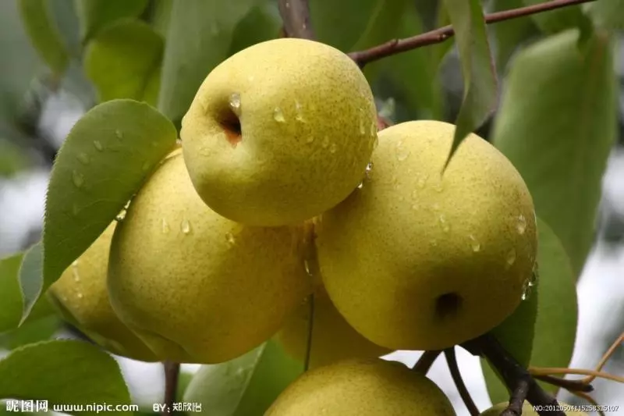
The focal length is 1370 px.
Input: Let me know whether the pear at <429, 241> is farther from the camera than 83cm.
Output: No
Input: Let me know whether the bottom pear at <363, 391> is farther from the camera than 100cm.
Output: No
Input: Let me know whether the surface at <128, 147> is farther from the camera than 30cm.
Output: Yes
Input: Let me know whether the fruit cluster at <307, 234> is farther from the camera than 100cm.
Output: No
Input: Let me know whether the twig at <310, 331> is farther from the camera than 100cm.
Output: No
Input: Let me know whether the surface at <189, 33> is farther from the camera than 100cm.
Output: No
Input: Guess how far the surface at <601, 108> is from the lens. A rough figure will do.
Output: ~74cm
